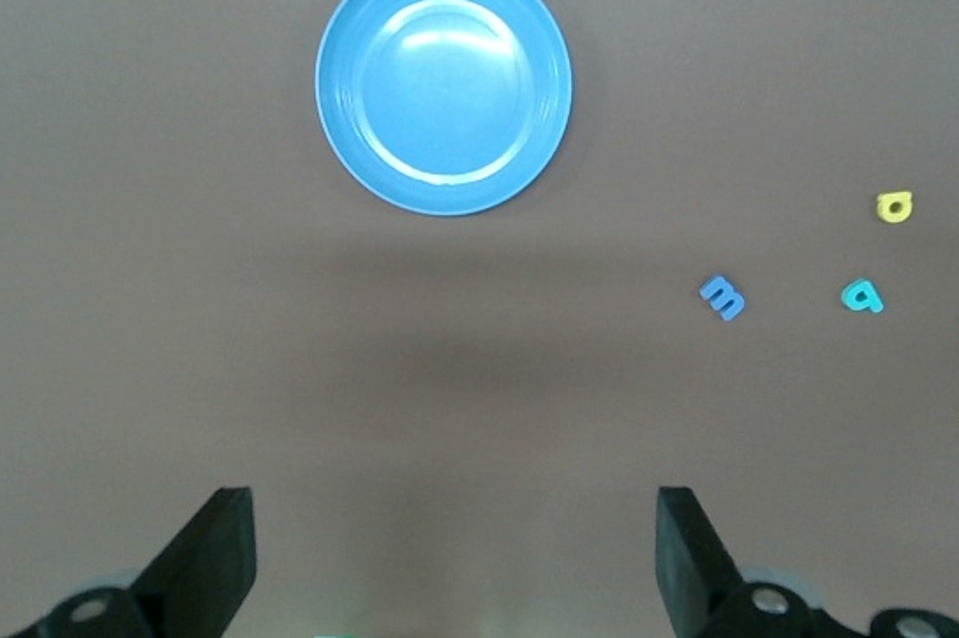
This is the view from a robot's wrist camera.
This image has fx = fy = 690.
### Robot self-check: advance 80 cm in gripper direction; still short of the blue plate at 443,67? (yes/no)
no

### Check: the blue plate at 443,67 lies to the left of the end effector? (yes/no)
yes

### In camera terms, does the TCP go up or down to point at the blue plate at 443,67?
up

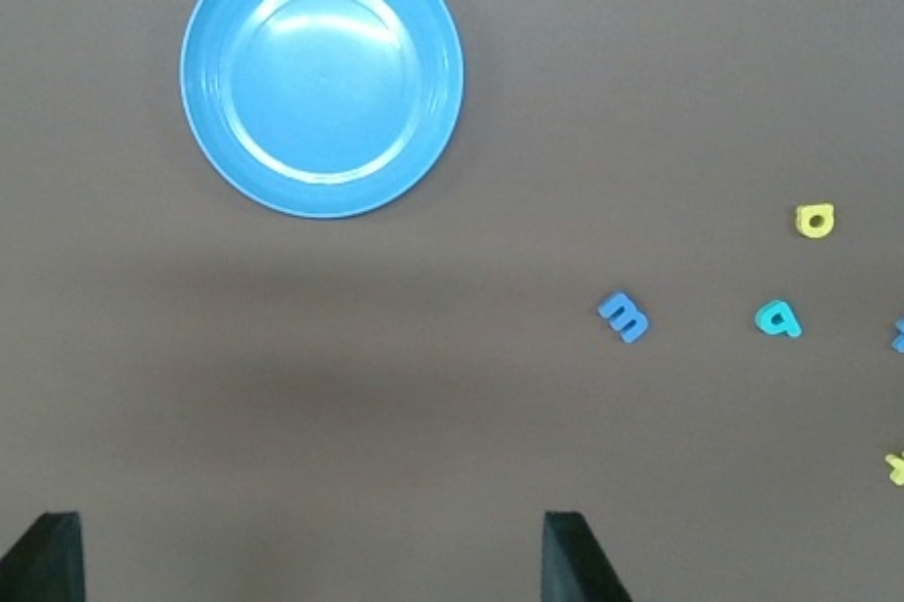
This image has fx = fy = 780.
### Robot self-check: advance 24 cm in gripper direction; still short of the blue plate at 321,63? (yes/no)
yes

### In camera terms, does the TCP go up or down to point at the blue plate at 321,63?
up

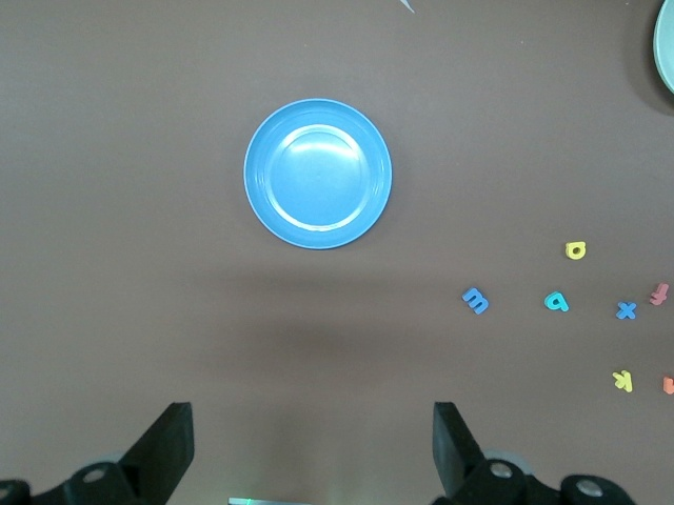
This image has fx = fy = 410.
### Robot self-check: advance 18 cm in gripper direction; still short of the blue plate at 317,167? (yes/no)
yes

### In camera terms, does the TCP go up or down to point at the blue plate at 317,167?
up

